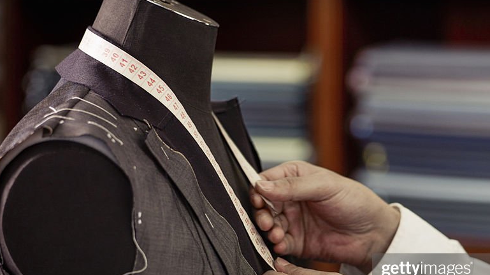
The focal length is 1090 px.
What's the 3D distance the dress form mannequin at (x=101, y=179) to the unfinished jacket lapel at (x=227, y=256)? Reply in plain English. The actual distance between the dress form mannequin at (x=101, y=179) and the unfinished jacket lapel at (x=227, y=256) is close to 17 cm.
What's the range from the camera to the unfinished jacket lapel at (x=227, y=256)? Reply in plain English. Judging by eye, the unfinished jacket lapel at (x=227, y=256) is 121 cm from the camera.
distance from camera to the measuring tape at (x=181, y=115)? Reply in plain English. From where the picture was taken, the measuring tape at (x=181, y=115) is about 126 cm away.
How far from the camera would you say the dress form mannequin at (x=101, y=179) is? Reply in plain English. The z-distance from the camera to the dress form mannequin at (x=101, y=179) is 112 cm.
